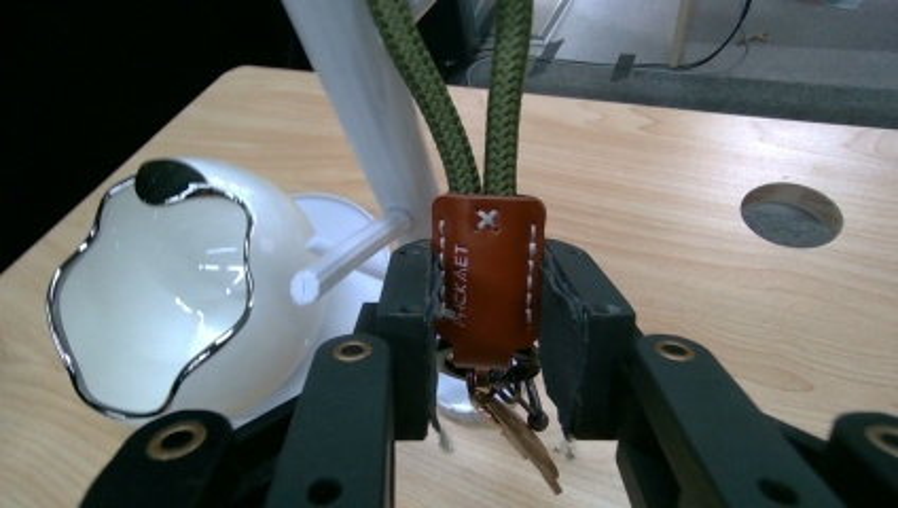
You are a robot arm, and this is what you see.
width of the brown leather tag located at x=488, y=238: 1.9 cm
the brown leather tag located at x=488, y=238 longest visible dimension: 3.2 cm
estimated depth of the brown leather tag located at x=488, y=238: 8.3 cm
